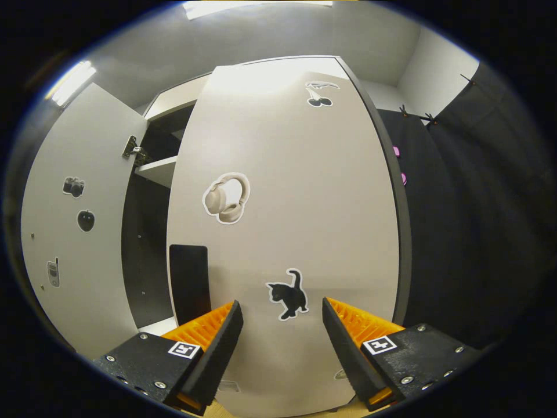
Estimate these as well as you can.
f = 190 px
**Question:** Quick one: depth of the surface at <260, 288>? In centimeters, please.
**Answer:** Roughly 17.4 cm from the viewpoint.

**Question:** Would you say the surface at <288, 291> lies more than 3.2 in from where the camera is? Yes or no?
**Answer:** Yes.

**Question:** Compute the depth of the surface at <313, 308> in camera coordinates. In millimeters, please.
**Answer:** About 165 mm.

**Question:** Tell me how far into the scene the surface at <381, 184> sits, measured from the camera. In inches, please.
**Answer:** Looks like 7.6 in.

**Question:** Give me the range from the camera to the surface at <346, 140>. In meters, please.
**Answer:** 0.211 m, roughly.

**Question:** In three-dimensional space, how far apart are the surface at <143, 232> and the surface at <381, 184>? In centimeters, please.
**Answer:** roughly 49.7 cm

